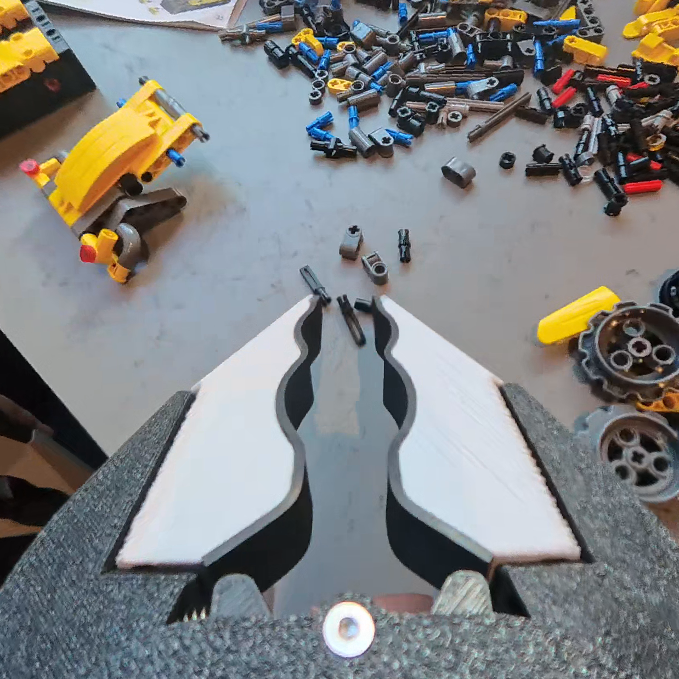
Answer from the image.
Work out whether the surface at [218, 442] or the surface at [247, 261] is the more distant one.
The surface at [247, 261]
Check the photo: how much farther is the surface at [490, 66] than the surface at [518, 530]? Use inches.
6.8 inches
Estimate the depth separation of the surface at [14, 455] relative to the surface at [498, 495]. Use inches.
6.6 inches
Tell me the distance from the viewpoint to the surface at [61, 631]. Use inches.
2.2 inches
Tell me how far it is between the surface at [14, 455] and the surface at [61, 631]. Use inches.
9.1 inches
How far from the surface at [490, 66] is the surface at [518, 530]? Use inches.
10.0 inches
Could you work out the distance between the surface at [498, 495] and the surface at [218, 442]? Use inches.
2.0 inches
